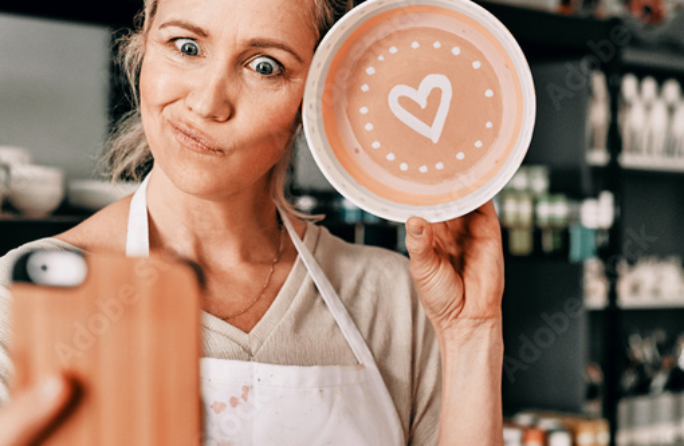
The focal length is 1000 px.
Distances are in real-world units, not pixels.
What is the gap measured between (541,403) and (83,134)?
4.67ft

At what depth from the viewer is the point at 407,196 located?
3.33ft

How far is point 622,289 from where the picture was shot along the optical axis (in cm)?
302

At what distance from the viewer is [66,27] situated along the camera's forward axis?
2.14 metres

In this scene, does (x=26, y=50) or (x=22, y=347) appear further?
(x=26, y=50)

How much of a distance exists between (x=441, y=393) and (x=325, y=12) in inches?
17.8

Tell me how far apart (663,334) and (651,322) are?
2.2 inches

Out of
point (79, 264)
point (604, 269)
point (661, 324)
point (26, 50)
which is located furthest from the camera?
point (661, 324)

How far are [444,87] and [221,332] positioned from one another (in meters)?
0.34

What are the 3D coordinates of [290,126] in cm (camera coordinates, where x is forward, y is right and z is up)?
(102, -5, 10)

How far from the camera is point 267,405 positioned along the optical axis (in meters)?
1.04

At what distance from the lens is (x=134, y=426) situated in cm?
51

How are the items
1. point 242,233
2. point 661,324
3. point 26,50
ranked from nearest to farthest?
point 242,233 → point 26,50 → point 661,324

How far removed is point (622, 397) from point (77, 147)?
181 cm

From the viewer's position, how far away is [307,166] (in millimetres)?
2518

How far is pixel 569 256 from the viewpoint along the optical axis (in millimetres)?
2591

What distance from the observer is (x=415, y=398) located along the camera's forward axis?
1.18 m

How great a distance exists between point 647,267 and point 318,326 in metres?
2.26

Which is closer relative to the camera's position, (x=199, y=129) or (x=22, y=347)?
(x=22, y=347)

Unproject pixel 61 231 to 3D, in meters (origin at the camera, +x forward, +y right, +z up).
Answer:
(1.64, -0.47, -0.01)

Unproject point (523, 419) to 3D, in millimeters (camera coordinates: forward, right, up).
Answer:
(2550, 457, -500)

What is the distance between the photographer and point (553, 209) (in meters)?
2.56

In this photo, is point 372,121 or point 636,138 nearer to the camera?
point 372,121
